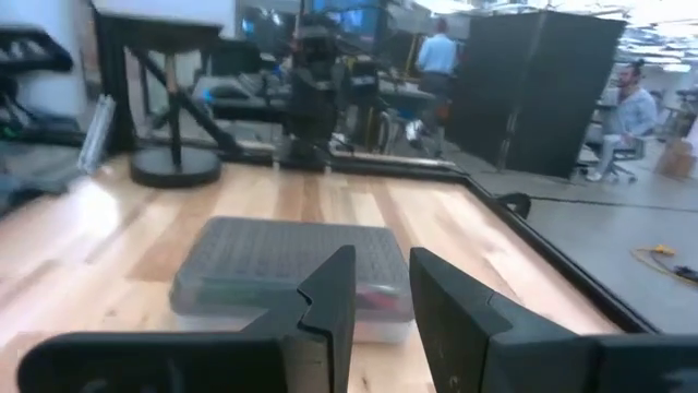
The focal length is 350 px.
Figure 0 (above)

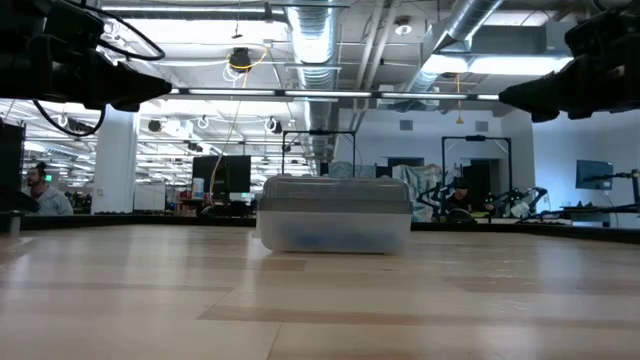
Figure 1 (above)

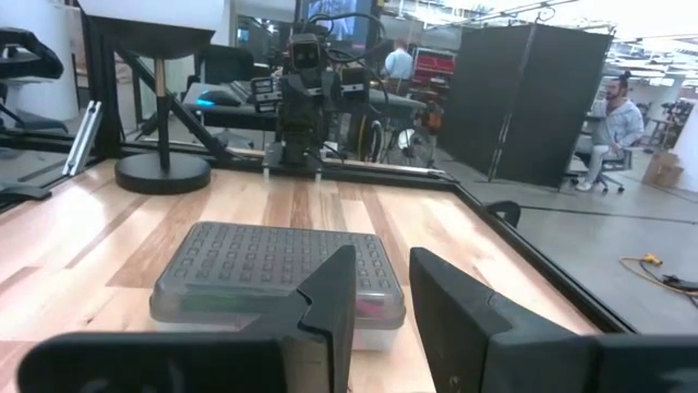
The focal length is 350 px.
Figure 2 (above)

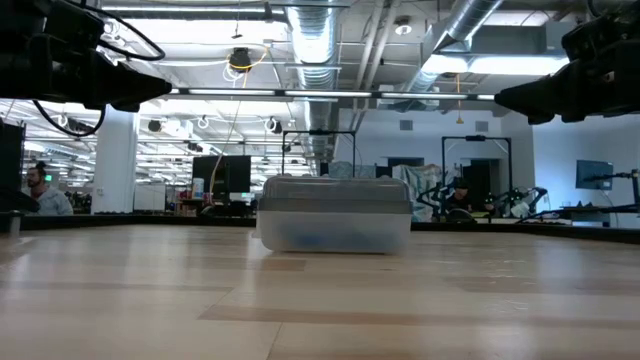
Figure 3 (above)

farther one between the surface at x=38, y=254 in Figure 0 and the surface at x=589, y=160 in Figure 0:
The surface at x=589, y=160 in Figure 0.
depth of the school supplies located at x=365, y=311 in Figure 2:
30.1 cm.
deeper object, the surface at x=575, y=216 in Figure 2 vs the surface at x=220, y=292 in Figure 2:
The surface at x=575, y=216 in Figure 2.
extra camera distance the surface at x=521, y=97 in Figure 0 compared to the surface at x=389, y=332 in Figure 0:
335.6 cm.
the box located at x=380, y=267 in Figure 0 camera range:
33.3 cm.
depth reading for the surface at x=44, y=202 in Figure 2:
49.2 cm.
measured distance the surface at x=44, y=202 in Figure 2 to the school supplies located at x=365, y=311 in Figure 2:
49.0 cm.
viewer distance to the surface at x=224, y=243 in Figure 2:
34.5 cm.
